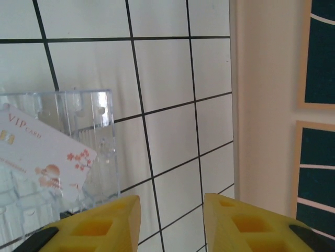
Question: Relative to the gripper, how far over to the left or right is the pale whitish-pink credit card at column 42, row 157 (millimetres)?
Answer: left: 107

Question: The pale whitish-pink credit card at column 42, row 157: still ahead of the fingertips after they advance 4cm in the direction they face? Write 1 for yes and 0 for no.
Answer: 1

